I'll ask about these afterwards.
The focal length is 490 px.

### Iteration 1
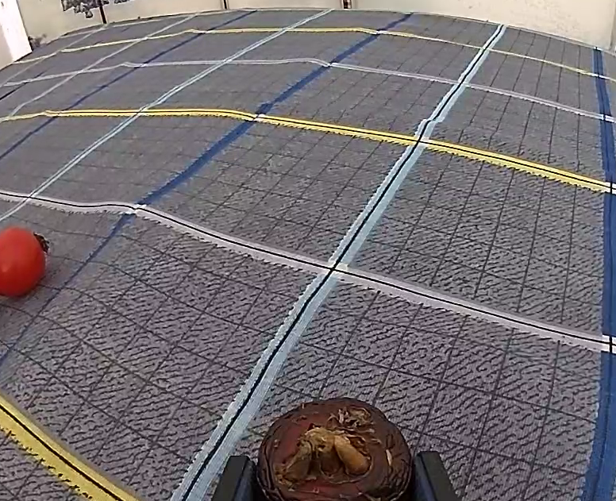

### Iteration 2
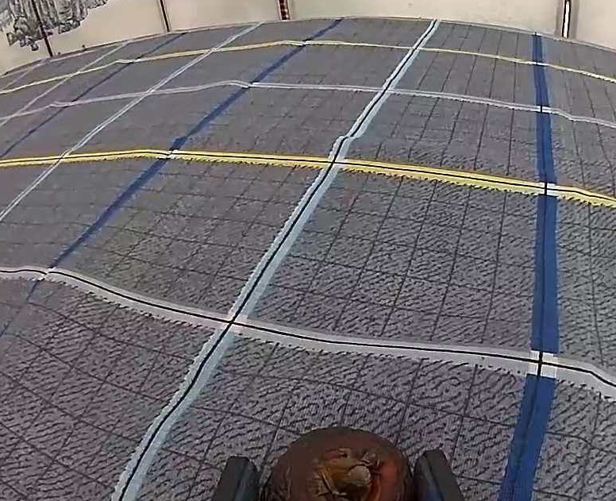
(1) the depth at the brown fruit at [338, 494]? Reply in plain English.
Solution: Roughly 9.9 cm from the viewpoint.
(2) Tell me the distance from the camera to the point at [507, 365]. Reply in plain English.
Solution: I'd estimate 13.9 cm.
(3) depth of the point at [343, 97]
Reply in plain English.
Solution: About 31.6 cm from the camera.
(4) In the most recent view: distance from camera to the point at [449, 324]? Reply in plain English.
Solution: 15.5 cm, roughly.
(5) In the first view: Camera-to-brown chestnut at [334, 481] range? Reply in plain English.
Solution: Around 10.0 cm.
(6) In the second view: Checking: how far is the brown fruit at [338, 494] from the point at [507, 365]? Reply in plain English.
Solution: Looks like 7.1 cm.
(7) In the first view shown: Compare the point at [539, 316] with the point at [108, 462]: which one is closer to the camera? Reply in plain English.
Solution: the point at [108, 462]
